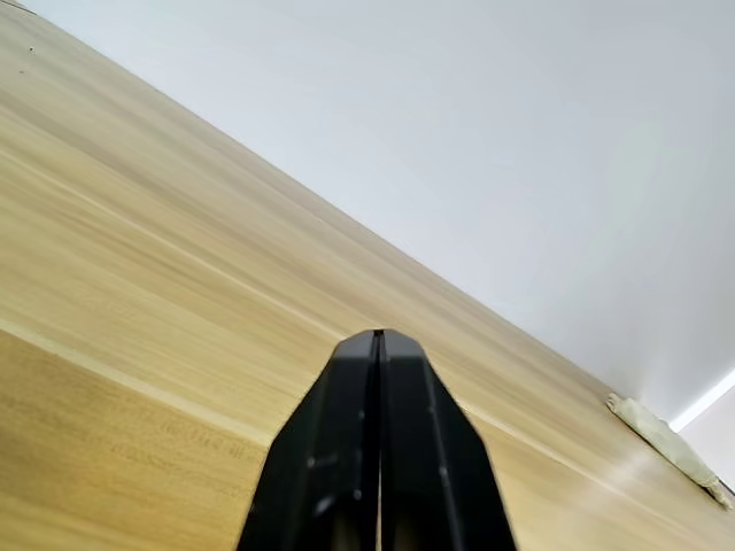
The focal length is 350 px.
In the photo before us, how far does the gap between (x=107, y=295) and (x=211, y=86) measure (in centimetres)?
46.2

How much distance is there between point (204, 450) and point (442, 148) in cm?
55.8

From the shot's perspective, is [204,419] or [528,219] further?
[528,219]

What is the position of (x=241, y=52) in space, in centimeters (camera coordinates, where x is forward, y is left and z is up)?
(48.7, 18.2, 34.4)

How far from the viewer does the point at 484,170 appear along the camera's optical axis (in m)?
0.585

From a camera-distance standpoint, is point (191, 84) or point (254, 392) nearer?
point (254, 392)

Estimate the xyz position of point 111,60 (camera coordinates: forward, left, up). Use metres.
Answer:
(0.474, 0.358, 0.328)

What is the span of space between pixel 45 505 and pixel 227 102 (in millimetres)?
559

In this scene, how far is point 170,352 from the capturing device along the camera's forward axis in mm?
166

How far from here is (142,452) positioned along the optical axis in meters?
0.124

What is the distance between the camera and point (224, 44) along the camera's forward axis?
0.479m

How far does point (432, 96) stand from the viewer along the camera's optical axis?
1.751ft

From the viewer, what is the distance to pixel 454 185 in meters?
0.595

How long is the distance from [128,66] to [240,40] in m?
0.159

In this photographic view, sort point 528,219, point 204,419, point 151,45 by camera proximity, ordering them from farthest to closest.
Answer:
point 528,219
point 151,45
point 204,419

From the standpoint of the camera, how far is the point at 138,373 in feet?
0.486

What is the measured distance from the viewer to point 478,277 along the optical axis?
2.214 ft

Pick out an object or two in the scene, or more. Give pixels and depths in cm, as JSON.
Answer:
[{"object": "wall", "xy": [459, 115], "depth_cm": 54.7}, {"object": "bright light strip", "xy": [714, 395], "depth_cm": 78.3}]
